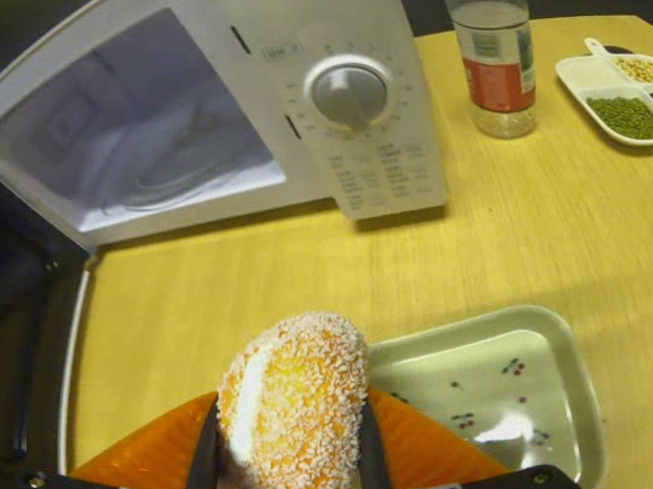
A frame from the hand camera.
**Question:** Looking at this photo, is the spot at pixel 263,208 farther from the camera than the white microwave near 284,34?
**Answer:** Yes

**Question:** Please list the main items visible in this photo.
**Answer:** Microwave, bottle, divided dish, tray, crumbed orange item, gripper, table

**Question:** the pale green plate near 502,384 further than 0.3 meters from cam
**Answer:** No

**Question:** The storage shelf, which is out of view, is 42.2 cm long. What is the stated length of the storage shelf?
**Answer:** The storage shelf is stated to be 42.2 cm long.

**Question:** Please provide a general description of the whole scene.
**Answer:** A gripper with orange fingers holds a crumb-coated, orange and yellow item above a light wooden surface. A pale green tray lies at the lower right, and a white microwave stands at the upper left. Towards the upper right are a clear bottle with a red label and a white divided dish containing small green and yellowish pieces.

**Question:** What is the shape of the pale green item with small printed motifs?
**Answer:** It is rectangular with rounded corners.

